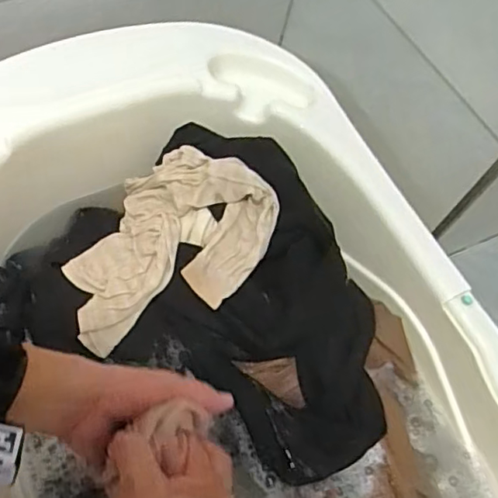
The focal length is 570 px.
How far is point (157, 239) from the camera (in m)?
0.577
